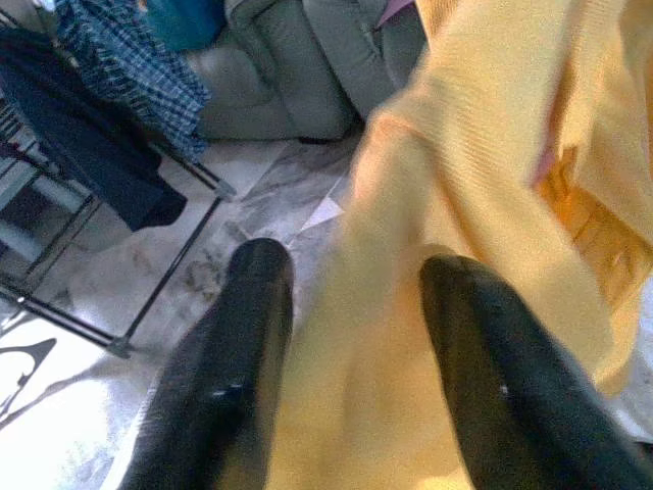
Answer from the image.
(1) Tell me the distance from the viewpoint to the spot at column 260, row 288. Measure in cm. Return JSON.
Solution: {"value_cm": 7.2}
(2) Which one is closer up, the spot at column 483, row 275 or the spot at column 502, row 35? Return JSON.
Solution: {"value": "spot at column 483, row 275"}
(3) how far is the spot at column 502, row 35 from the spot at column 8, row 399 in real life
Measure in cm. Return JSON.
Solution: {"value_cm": 156.6}
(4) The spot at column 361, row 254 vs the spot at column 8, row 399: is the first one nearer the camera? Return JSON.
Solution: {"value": true}
